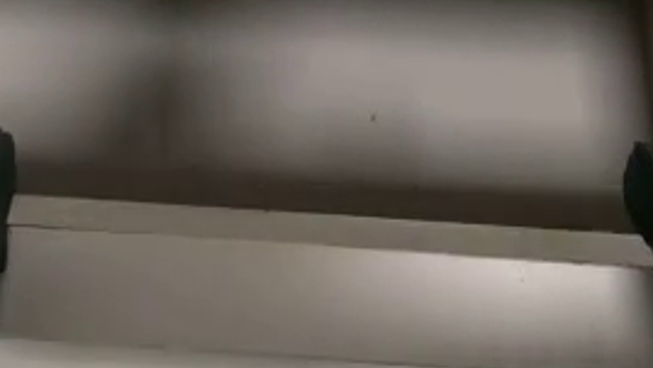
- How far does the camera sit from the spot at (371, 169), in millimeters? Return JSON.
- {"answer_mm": 313}
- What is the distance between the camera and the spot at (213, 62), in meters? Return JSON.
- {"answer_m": 0.326}
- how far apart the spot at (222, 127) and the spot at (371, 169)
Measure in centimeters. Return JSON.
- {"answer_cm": 6.1}
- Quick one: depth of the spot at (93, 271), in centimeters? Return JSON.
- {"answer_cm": 11.8}
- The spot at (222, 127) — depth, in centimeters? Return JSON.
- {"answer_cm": 31.5}
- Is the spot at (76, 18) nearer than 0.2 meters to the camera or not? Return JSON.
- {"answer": false}
